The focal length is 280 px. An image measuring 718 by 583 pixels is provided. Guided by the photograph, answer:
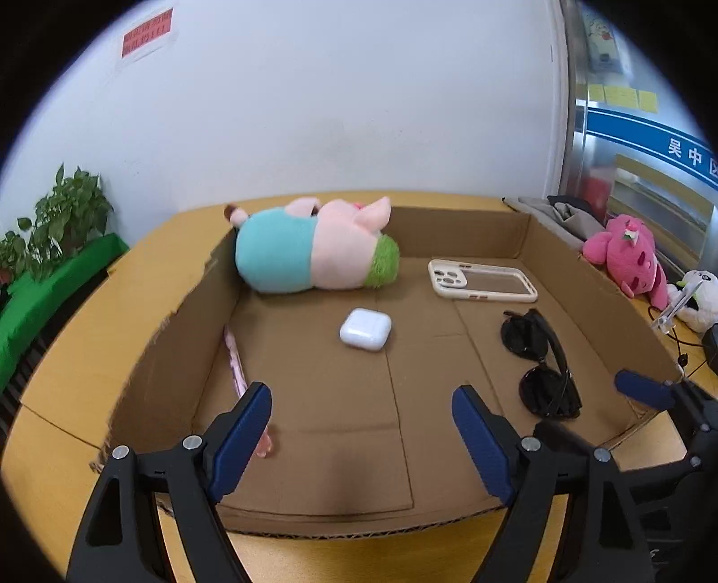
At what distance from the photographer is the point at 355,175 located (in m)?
0.750

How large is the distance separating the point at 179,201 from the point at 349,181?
0.586 metres

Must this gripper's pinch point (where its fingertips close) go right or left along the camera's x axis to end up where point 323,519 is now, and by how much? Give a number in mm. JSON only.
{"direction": "left", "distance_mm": 23}

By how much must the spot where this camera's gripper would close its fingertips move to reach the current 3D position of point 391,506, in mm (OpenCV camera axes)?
(20, 91, 12)

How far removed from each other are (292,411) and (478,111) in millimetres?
889

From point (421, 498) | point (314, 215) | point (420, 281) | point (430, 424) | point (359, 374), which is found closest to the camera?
point (421, 498)

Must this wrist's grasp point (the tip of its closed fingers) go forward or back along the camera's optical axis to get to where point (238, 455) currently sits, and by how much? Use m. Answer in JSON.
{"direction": "back", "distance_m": 0.055}

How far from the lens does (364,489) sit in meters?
0.152

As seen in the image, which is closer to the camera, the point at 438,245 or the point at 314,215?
the point at 314,215

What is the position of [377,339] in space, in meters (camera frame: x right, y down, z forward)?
(0.014, 0.026, 0.241)

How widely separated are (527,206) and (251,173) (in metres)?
0.817

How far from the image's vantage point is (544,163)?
0.699 meters

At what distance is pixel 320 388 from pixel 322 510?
101 mm

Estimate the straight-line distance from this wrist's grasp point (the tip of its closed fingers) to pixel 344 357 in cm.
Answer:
11.6

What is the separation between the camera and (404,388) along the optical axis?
220 millimetres

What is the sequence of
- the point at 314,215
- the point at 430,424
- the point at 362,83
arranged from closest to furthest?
the point at 430,424
the point at 314,215
the point at 362,83

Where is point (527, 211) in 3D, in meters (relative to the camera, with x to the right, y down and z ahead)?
(0.442, -0.264, 0.605)

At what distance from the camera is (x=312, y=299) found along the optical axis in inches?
12.23

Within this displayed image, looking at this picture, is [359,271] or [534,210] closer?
[359,271]

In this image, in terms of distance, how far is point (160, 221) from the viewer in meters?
0.769

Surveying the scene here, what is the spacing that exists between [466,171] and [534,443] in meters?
0.870

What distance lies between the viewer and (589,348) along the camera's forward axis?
24.4 centimetres

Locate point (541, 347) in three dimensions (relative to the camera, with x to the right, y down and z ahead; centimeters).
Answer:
(18.3, 3.8, 23.5)

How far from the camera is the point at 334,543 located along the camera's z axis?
12.4 cm

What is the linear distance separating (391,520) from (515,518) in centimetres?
12.3

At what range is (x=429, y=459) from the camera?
0.169 m

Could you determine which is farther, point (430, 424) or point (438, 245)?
point (438, 245)
